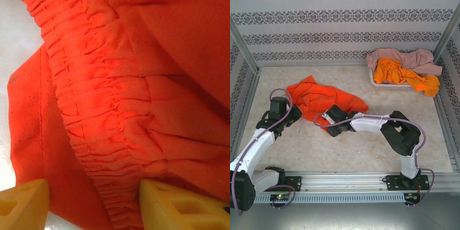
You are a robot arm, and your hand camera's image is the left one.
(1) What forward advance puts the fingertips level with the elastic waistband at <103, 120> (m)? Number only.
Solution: 0.006
